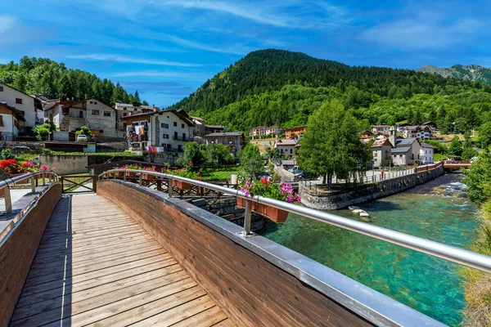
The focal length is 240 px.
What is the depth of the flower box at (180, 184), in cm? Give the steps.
Edges: (172, 182), (190, 187)
True span ≈ 39.1 cm
Span in pixels = √((190 - 172)² + (187 - 182)²) = 19 px
Distance from the camera = focal length × true span / span in pixels = 240 × 39.1 / 19 = 493.9 cm
